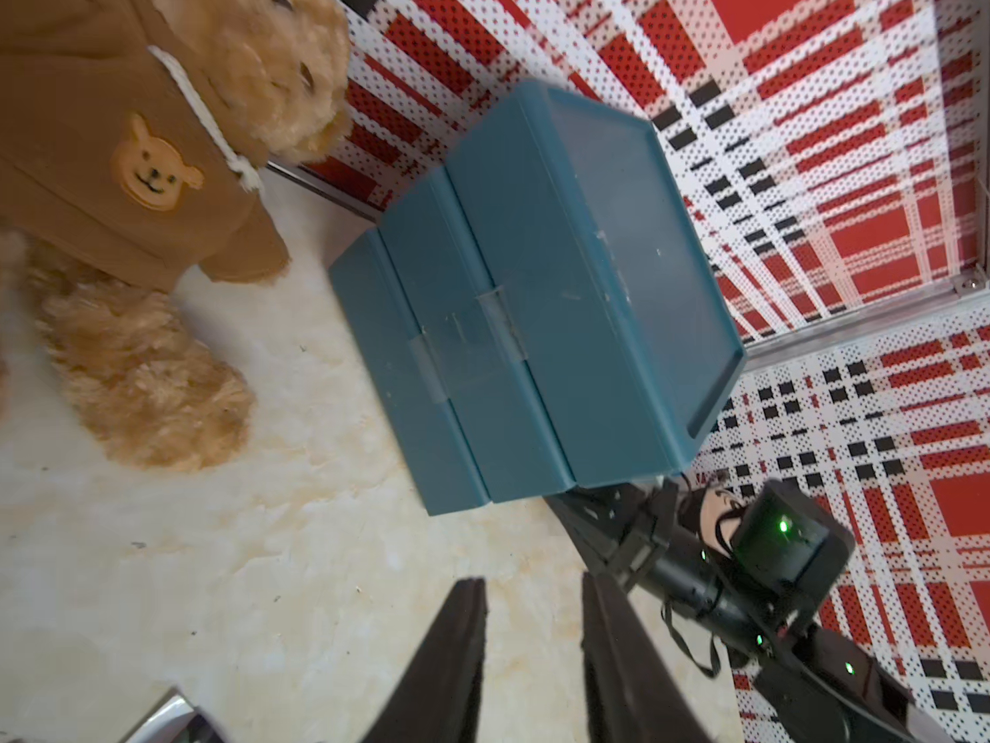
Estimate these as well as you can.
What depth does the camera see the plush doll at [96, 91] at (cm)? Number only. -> 19.1
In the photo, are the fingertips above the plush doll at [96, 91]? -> no
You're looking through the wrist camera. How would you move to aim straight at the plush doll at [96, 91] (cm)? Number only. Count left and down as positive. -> 18.4, -9.2
